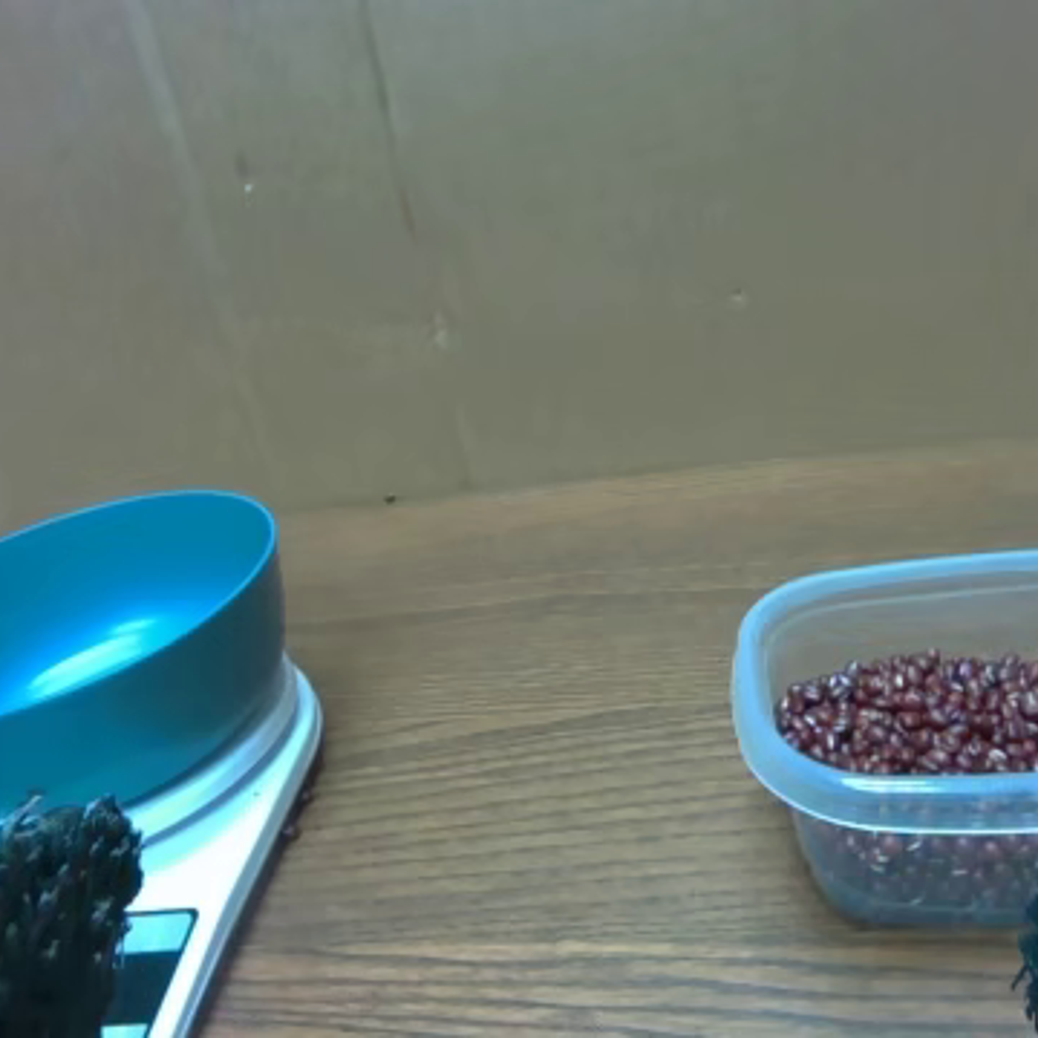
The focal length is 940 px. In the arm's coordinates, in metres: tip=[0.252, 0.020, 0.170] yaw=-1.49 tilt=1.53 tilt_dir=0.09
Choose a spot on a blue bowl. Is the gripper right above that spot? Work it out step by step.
Blue bowl: at (73, 601)
Going straight down, the gripper lands: below the picture
Gap right in the picture ≈ -0.262 m
Gap up in the picture ≈ 0.292 m
Picture right, in the arm's axes = (cos(yaw), sin(yaw)) = (cos(-1.49), sin(-1.49)) = (0.081, -0.997)
Picture up, in the arm's axes = (-sin(yaw), cos(yaw)) = (0.997, 0.081)
Move = gap right × picture right + gap up × picture up = -0.262 × (0.081, -0.997) + 0.292 × (0.997, 0.081) = (0.270, 0.285) m
Goal = tip + move = (0.252, 0.020) + (0.270, 0.285) = (0.522, 0.305) m
Distance to move = √(0.270² + 0.285²) = 0.393 m
Lined up (within 0.02 m)? 0.393 ≥ 0.02, so no
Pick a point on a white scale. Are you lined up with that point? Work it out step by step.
White scale: at (214, 820)
Going straight down, the gripper lands: below the picture
Gap right in the picture ≈ -0.168 m
Gap up in the picture ≈ 0.188 m
Picture right, in the arm's axes = (cos(yaw), sin(yaw)) = (cos(-1.49), sin(-1.49)) = (0.081, -0.997)
Picture up, in the arm's axes = (-sin(yaw), cos(yaw)) = (0.997, 0.081)
Move = gap right × picture right + gap up × picture up = -0.168 × (0.081, -0.997) + 0.188 × (0.997, 0.081) = (0.174, 0.183) m
Goal = tip + move = (0.252, 0.020) + (0.174, 0.183) = (0.426, 0.203) m
Distance to move = √(0.174² + 0.183²) = 0.253 m
Lined up (within 0.02 m)? 0.253 ≥ 0.02, so no
